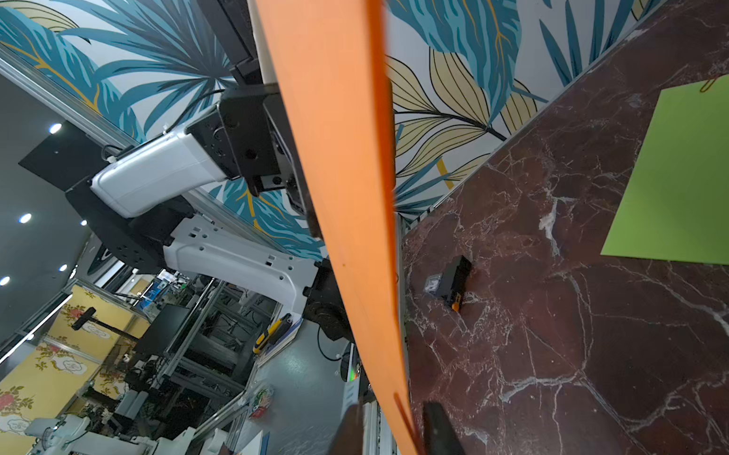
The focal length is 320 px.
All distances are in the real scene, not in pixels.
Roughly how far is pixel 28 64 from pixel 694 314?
104.1 cm

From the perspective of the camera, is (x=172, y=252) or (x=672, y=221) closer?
(x=672, y=221)

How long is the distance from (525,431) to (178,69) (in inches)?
29.94

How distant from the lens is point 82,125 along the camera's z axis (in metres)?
0.69

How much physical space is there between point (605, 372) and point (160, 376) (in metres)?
2.37

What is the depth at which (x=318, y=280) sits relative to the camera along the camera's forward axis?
1.503ft

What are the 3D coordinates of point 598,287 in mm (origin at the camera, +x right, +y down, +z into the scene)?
(227, 54, 287)

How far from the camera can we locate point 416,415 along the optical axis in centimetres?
37.8

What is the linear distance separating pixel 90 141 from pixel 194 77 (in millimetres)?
374

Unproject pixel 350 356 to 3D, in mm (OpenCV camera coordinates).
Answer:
(-23, 213, 561)

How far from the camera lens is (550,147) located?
46.1 cm

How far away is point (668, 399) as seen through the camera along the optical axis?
20.4cm

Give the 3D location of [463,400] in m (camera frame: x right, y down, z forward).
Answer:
(0.110, 0.178, 0.337)

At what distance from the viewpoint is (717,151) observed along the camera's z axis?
0.27 metres

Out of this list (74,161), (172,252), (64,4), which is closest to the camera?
(172,252)

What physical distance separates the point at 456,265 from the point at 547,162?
0.20 m

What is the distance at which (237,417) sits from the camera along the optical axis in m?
0.78

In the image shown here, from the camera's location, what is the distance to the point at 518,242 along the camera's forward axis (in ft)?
1.32

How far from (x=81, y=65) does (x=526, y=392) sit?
88.4 centimetres

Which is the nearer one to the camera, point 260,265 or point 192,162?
point 192,162

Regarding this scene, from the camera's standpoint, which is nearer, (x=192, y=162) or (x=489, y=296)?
(x=192, y=162)

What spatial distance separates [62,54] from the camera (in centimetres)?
64.5

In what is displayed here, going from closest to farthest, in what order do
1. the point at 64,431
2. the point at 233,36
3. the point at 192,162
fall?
the point at 233,36, the point at 192,162, the point at 64,431
